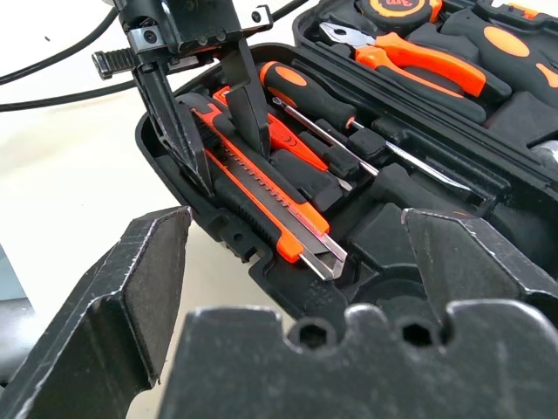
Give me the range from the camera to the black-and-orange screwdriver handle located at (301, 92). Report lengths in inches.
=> Its depth is about 9.4 inches.
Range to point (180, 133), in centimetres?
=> Close to 17.6 centimetres.
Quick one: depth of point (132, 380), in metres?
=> Close to 0.065 metres.
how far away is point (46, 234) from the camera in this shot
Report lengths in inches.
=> It's 8.7 inches away.
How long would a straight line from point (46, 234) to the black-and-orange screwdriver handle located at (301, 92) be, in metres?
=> approx 0.193 metres
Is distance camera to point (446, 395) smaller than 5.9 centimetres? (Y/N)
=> Y
